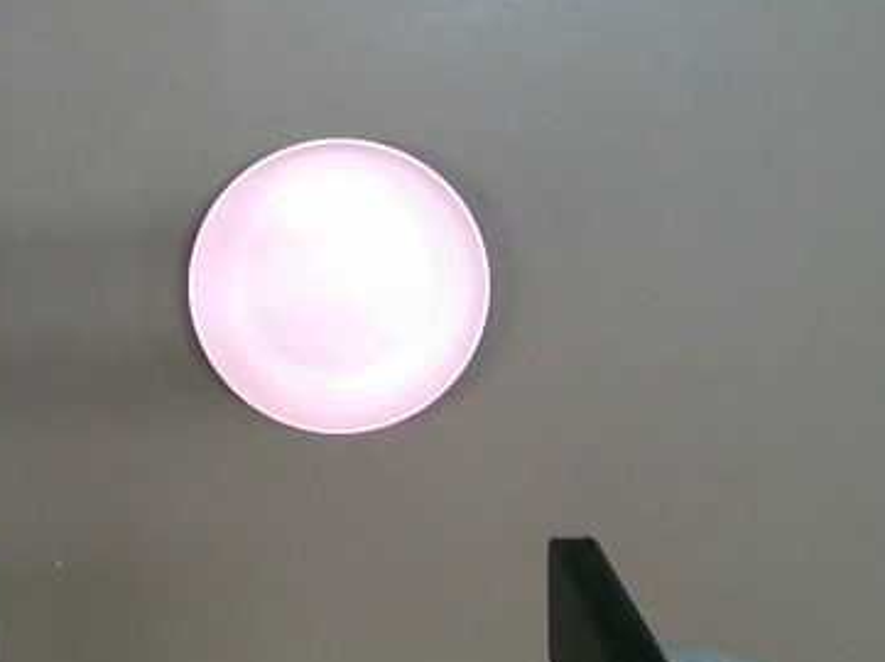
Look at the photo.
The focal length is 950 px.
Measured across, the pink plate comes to 195 millimetres.
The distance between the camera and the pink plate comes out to 630 millimetres.
